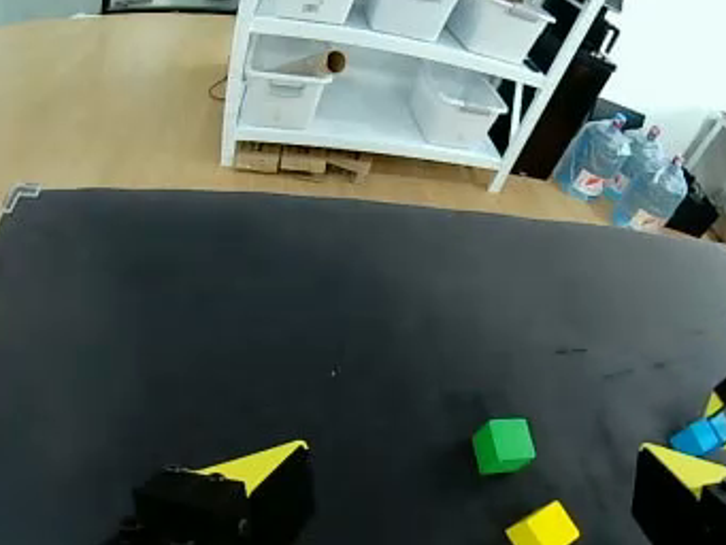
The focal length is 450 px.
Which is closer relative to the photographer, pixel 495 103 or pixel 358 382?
pixel 358 382

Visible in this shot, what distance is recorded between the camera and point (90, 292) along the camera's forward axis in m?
0.304

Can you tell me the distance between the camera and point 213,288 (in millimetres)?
337

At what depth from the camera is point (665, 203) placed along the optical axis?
1692 millimetres

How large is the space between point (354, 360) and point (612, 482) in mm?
225

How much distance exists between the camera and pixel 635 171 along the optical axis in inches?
70.46

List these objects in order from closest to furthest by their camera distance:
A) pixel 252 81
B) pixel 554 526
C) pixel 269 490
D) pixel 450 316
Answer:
pixel 269 490
pixel 554 526
pixel 450 316
pixel 252 81

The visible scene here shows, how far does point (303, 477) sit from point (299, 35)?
1.384 metres

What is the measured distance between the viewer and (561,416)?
323 millimetres

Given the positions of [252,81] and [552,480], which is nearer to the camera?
[552,480]

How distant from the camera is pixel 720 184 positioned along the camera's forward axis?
2.358m

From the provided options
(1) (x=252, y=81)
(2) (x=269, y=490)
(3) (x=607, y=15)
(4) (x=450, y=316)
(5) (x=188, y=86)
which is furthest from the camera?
(5) (x=188, y=86)

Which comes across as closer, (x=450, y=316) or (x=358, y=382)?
(x=358, y=382)

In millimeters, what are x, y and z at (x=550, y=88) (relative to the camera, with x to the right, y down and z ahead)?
(667, -704, 1473)

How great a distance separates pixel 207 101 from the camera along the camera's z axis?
1833 millimetres

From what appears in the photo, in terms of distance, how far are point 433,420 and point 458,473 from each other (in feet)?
0.140

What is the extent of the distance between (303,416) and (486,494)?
0.134 meters

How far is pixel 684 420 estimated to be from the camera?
0.340 m

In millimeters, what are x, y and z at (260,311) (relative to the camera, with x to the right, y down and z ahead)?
(-78, 29, 334)

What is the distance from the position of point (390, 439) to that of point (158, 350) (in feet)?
0.569

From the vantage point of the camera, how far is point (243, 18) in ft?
3.856

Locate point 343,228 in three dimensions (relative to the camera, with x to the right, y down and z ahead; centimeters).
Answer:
(-1.8, -4.0, 41.2)

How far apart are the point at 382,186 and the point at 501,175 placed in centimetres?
52.0
